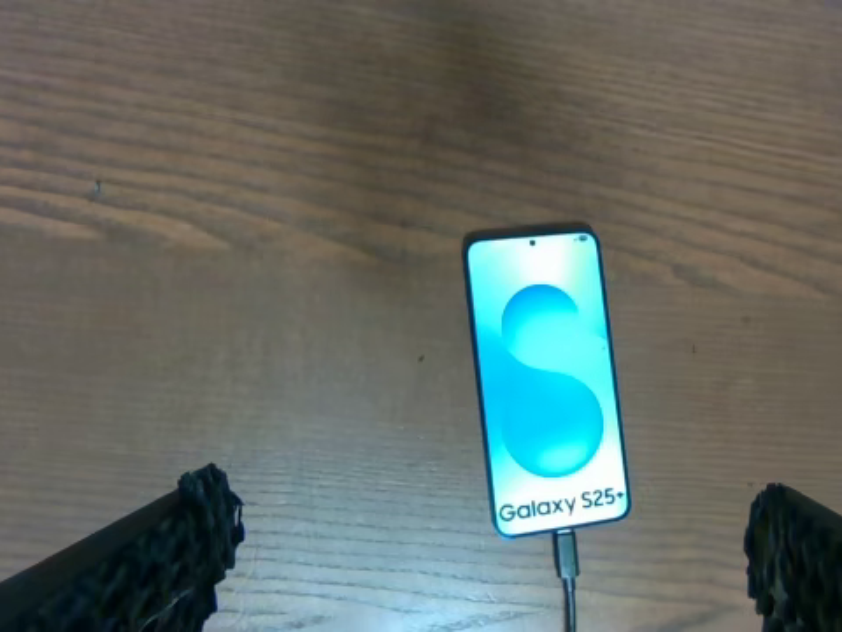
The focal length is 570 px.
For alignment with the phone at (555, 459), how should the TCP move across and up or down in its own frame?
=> Right by 3.4 centimetres, down by 12.8 centimetres
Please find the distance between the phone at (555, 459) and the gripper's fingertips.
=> Around 21.3 centimetres
